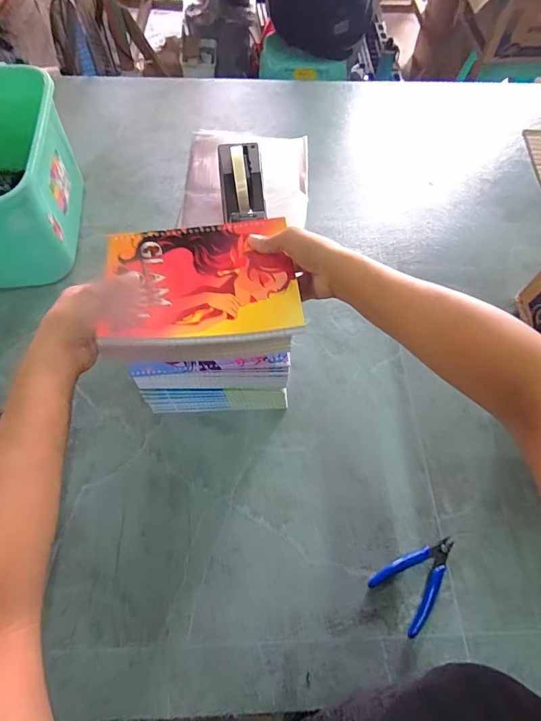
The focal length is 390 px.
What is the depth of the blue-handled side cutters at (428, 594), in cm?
48.8
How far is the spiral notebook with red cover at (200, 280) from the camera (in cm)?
40.9
